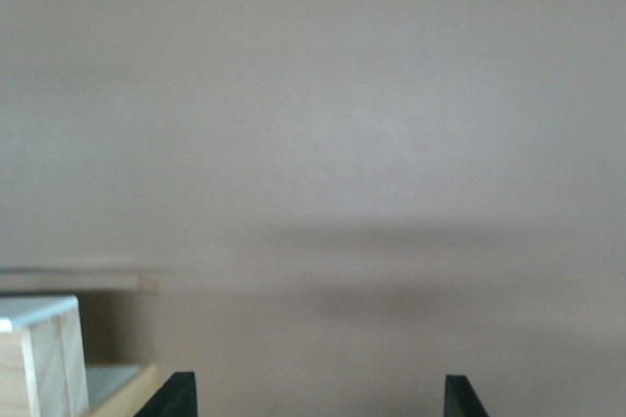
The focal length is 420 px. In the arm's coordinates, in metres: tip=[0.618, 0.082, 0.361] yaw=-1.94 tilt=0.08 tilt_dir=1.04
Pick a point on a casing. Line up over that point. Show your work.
Casing: pixel (49, 371)
Where the gripper would land: (365, 247)
Gap right in the image ≈ -0.302 m
Gap up in the image ≈ -0.102 m
Image right, in the arm's axes = (cos(yaw), sin(yaw)) = (cos(-1.94), sin(-1.94)) = (-0.361, -0.933)
Image up, in the arm's axes = (-sin(yaw), cos(yaw)) = (0.933, -0.361)
Move = gap right × image right + gap up × image up = -0.302 × (-0.361, -0.933) + (-0.102) × (0.933, -0.361) = (0.014, 0.319) m
New position = tip + move = (0.618, 0.082) + (0.014, 0.319) = (0.632, 0.401) m
Distance to move = √(0.014² + 0.319²) = 0.319 m
Lined up before moving (within 0.02 m)? 0.319 ≥ 0.02, so no
